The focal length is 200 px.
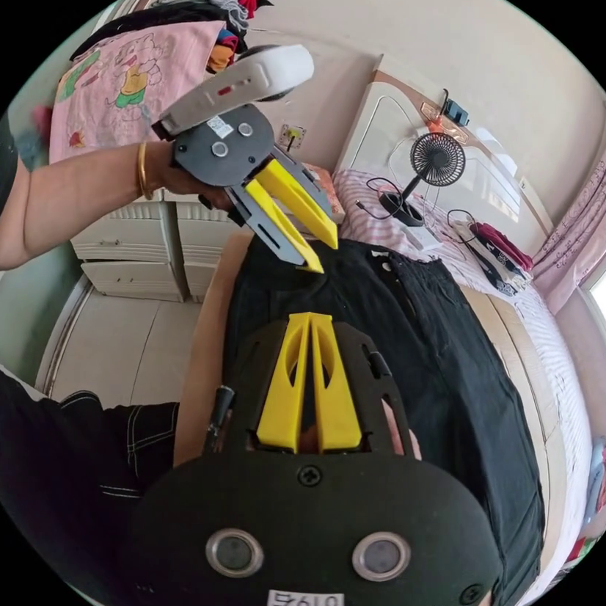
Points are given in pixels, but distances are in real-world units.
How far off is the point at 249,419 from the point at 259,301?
0.30 metres

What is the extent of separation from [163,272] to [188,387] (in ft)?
3.52

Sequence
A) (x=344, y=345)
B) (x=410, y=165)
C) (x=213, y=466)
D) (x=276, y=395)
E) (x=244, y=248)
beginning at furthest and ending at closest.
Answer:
(x=410, y=165) > (x=244, y=248) > (x=344, y=345) > (x=276, y=395) > (x=213, y=466)

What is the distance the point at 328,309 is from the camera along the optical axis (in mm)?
364

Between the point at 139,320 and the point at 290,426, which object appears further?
the point at 139,320

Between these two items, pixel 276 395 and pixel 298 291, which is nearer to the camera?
pixel 276 395

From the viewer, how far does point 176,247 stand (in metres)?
0.97

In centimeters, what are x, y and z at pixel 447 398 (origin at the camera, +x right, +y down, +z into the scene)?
(25.3, 16.3, 28.2)

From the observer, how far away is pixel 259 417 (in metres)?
0.06

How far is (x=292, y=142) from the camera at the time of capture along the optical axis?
3.660 ft

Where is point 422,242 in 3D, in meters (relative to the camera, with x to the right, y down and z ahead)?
(0.489, -0.255, 0.742)

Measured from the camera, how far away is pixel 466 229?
1.06 meters

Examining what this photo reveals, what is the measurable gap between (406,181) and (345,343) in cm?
146.8

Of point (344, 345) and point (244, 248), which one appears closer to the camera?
point (344, 345)

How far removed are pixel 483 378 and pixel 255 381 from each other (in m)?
0.57

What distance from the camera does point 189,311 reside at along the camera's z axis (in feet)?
4.17

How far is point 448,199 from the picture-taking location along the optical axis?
47.87 inches

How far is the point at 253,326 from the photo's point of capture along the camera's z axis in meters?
0.32

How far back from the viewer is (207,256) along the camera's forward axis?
100.6cm

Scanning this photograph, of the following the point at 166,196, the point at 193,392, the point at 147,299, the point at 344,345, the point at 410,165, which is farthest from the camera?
the point at 147,299

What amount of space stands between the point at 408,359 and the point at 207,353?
335 millimetres

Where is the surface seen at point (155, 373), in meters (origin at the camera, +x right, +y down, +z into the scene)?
(-0.873, 0.398, 0.977)

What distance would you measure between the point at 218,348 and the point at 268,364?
0.803ft
